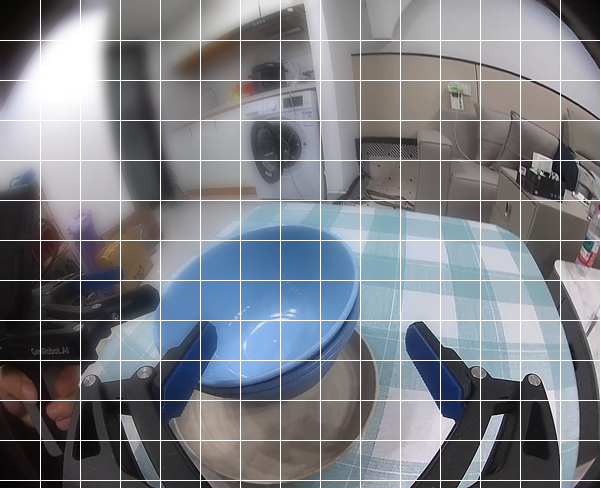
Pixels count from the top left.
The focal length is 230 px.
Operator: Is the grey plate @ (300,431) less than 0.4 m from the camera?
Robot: yes
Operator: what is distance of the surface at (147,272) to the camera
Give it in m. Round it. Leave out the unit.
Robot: 1.2
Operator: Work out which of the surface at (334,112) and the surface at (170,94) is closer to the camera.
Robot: surface at (334,112)
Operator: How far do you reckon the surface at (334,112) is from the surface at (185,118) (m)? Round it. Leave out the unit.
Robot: 2.0
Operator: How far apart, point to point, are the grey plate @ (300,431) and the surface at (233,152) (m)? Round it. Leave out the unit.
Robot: 2.1
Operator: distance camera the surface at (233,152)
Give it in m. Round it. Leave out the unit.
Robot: 1.8
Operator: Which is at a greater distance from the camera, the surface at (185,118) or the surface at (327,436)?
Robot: surface at (185,118)
